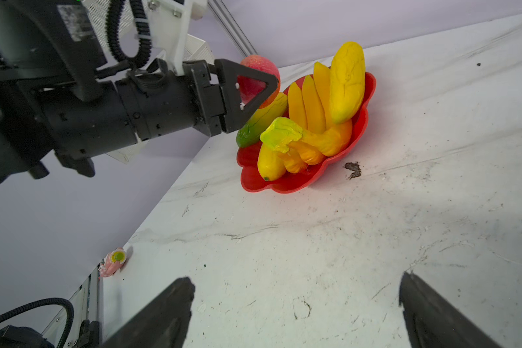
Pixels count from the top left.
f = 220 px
Tell me the sideways offset of the red flower-shaped fruit bowl near <248, 159> relative to the end effector. Answer in a sentence.

The off-center distance of the red flower-shaped fruit bowl near <248, 159> from the gripper centerline is 3.0 inches left.

Quick one: fingertip distance to the yellow oval fruit near <348, 61>? Reply in plain English.

Distance from the fingertips to the yellow oval fruit near <348, 61>: 10.9 inches.

